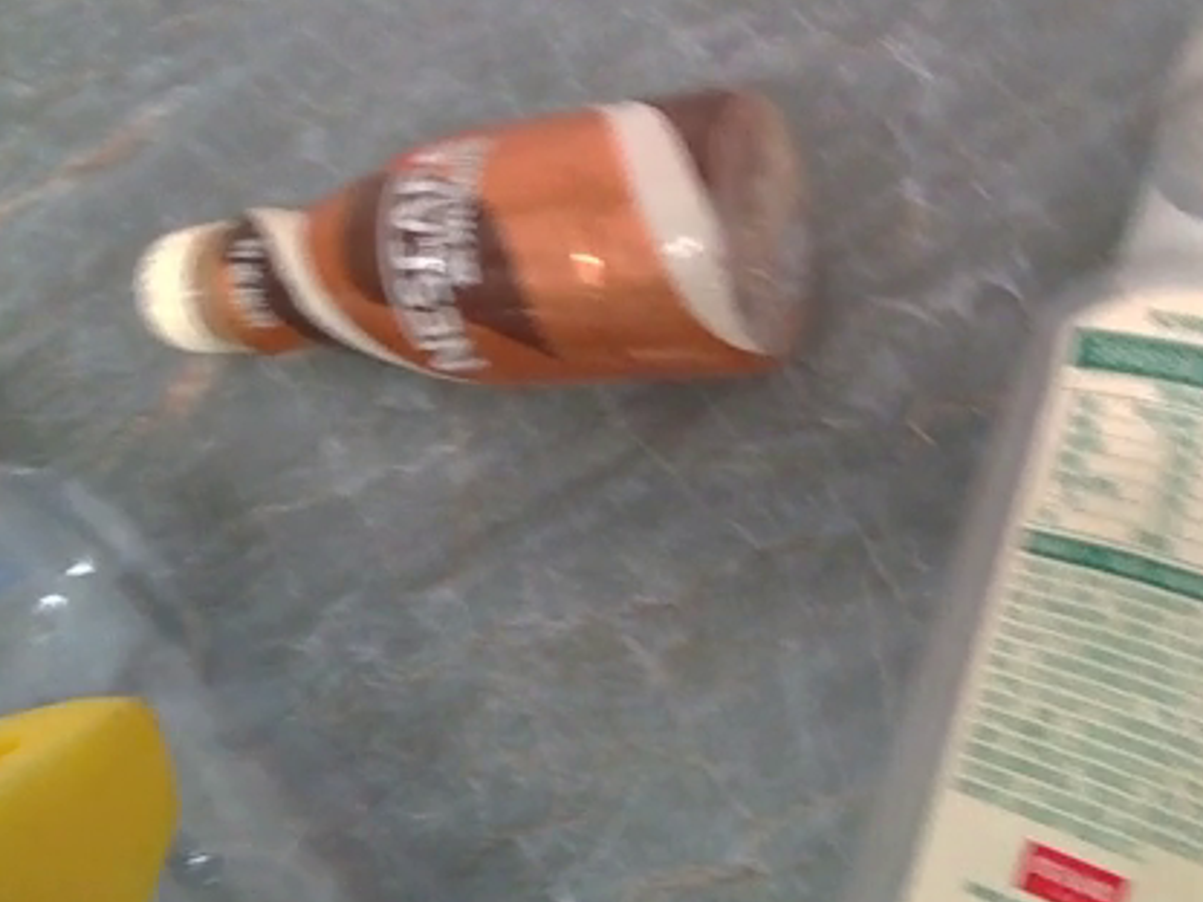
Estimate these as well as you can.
Q1. In a horizontally flipped copy of this image, which side of the red-yellow labelled bottle at <628, 238> would the white label at <1109, 779> be on, left or right?
[a] right
[b] left
A1. b

Q2. Sweeping a sheet leftward across the whole view, which ends up covered first: the red-yellow labelled bottle at <628, 238> or the white label at <1109, 779>?
[a] the red-yellow labelled bottle
[b] the white label
A2. b

Q3. If you crop this photo from the top edge downward, is the red-yellow labelled bottle at <628, 238> the last of the two to be cut away, compared with the white label at <1109, 779>?
[a] no
[b] yes
A3. a

